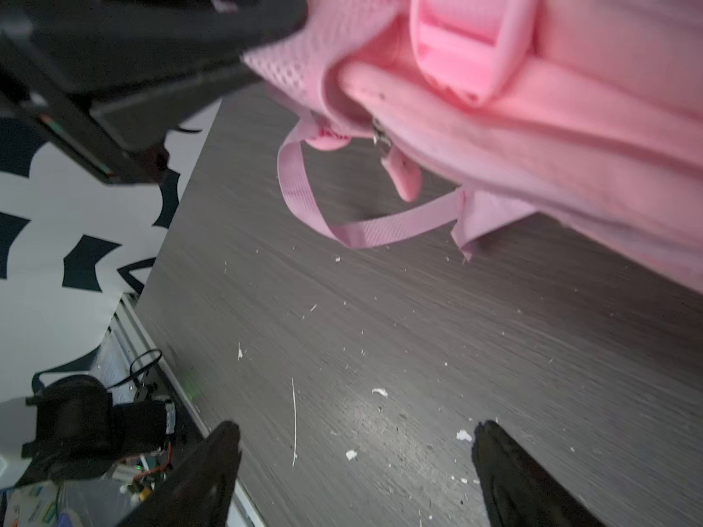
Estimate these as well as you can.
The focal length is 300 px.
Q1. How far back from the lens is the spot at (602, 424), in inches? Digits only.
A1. 7.0

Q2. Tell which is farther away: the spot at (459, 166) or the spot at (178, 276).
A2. spot at (178, 276)

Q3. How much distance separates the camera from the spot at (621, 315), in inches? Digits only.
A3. 7.2

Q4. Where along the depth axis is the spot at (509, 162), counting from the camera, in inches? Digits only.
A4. 2.9

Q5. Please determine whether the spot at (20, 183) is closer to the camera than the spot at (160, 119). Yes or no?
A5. no

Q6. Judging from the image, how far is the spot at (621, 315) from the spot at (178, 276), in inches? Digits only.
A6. 22.4

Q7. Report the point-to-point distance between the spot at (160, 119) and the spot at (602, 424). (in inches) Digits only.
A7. 10.8

